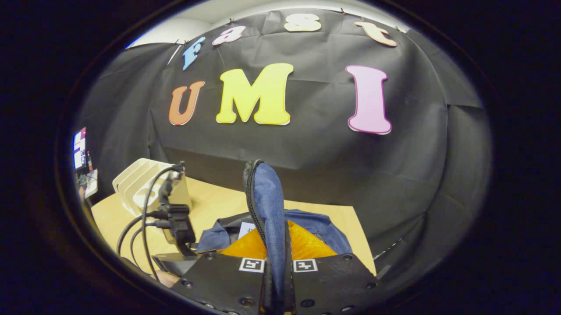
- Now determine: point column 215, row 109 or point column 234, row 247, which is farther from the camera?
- Point column 215, row 109
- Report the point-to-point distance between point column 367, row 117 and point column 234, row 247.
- About 0.509m
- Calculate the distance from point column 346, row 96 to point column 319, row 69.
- About 0.165m
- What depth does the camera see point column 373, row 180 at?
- About 0.458m
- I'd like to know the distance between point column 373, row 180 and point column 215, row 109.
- About 0.765m
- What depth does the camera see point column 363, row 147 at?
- About 0.429m
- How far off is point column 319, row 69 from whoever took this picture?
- About 0.401m
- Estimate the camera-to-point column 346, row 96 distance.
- About 0.392m
